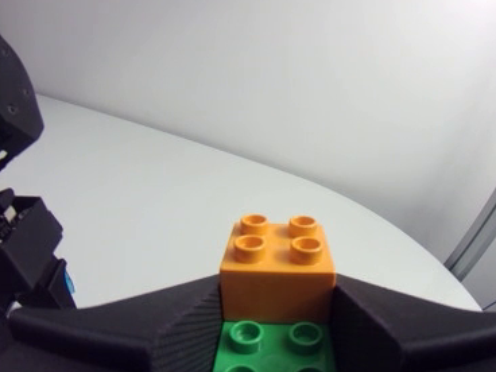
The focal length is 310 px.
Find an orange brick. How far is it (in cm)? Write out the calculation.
Position in the image: (275, 264)
Edges: (220, 268), (333, 268)
Apparent size = 333 - 220 = 113 px
Physical size ~ 3.2 cm
Distance = focal length * physical size / apparent size = 310 * 3.2 / 113 = 8.8 cm
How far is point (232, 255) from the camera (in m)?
0.091
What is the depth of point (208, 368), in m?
0.069
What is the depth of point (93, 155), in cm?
55.5
